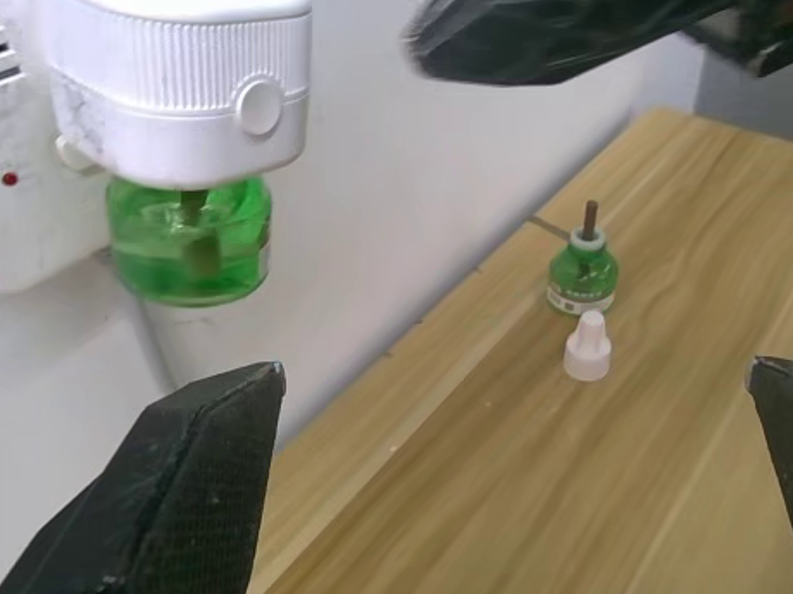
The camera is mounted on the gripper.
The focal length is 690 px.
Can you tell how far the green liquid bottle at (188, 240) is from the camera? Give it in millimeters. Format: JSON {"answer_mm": 177}
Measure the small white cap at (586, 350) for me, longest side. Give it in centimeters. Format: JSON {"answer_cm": 3.9}
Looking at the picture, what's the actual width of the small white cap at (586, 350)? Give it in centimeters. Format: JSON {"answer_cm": 2.6}
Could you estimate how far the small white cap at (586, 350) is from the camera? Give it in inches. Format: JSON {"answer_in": 15.1}
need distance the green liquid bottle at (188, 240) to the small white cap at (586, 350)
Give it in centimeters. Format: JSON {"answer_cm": 25.3}
